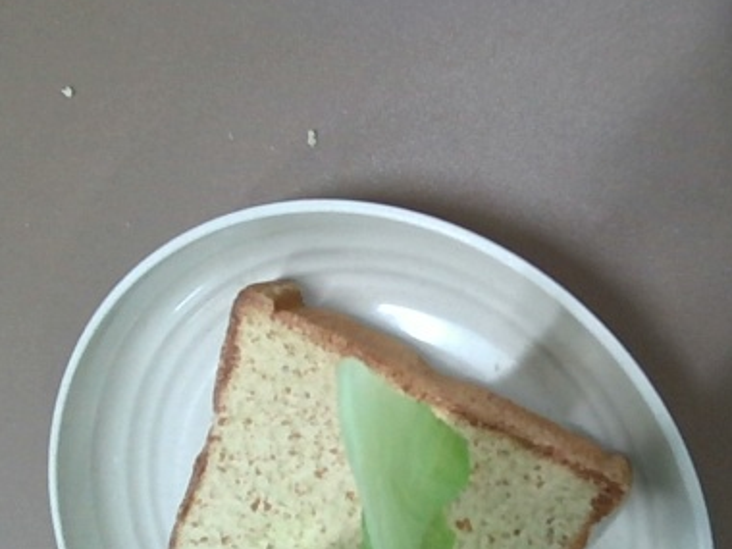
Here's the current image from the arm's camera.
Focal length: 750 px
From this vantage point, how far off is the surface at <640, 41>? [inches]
About 7.1 in
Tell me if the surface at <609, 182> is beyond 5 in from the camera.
Yes
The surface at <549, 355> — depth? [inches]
About 7.5 in
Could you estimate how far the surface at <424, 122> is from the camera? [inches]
About 8.1 in
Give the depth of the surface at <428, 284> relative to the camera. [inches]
About 8.0 in
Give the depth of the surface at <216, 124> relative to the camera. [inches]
About 9.1 in
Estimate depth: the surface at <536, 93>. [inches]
About 7.6 in
